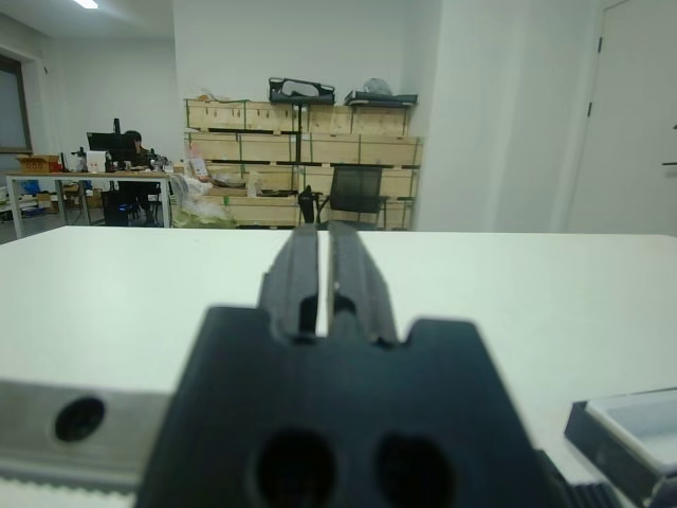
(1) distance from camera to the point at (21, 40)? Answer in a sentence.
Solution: From the viewpoint of this photo, the point at (21, 40) is 3.36m away.
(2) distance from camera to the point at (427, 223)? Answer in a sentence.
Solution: From the viewpoint of this photo, the point at (427, 223) is 2.87m away.
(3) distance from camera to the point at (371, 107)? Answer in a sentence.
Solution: From the viewpoint of this photo, the point at (371, 107) is 2.86m away.
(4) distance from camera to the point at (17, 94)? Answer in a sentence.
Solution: From the viewpoint of this photo, the point at (17, 94) is 3.75m away.
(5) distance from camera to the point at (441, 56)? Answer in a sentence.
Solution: From the viewpoint of this photo, the point at (441, 56) is 2.54m away.
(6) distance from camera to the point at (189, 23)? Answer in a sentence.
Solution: From the viewpoint of this photo, the point at (189, 23) is 2.77m away.
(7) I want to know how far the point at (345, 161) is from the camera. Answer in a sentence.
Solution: The image puts the point at (345, 161) at a depth of 2.83m.
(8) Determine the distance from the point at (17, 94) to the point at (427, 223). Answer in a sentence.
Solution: Taking depth into account, the point at (17, 94) and the point at (427, 223) are 5.13m apart.
